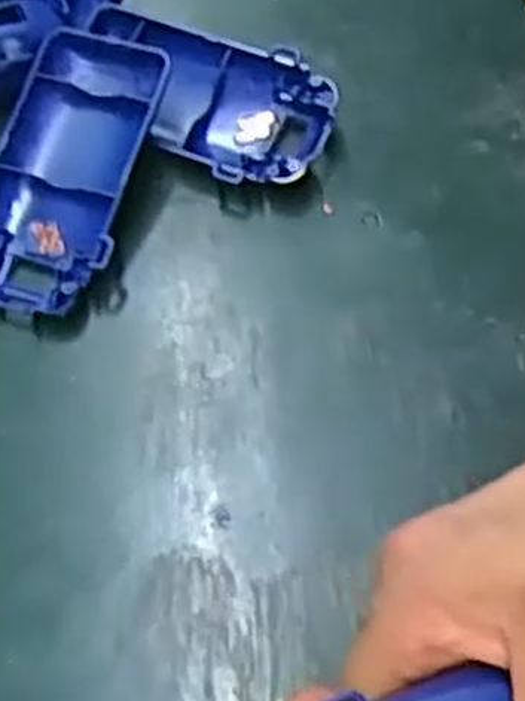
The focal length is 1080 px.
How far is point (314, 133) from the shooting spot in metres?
0.358

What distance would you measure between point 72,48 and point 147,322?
3.88 inches

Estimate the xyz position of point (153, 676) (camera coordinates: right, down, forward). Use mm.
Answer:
(-28, 85, 290)

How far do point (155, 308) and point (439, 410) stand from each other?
0.311ft

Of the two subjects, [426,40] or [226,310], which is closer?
[226,310]

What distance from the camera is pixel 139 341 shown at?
1.104ft

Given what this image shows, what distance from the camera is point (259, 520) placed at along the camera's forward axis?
30.9 cm

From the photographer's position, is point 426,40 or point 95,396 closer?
point 95,396

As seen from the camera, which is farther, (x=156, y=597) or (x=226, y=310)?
(x=226, y=310)

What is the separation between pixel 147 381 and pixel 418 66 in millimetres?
149

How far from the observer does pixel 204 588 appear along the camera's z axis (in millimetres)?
301

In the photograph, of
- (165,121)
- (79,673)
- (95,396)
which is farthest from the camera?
(165,121)

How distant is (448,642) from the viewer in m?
0.220

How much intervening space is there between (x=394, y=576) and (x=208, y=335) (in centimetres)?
12.7

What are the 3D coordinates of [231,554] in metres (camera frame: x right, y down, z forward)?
(-0.009, 0.056, 0.305)

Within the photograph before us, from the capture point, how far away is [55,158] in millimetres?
344

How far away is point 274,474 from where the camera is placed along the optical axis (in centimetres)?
31.3

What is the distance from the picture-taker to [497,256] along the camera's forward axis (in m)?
0.337

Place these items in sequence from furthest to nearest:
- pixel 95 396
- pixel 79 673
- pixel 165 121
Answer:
pixel 165 121
pixel 95 396
pixel 79 673

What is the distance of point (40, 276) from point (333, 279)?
0.309ft

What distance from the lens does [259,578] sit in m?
0.302

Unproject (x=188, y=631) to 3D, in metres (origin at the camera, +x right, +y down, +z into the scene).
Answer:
(-0.020, 0.075, 0.295)

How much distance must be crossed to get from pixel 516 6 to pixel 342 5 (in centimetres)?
6.4
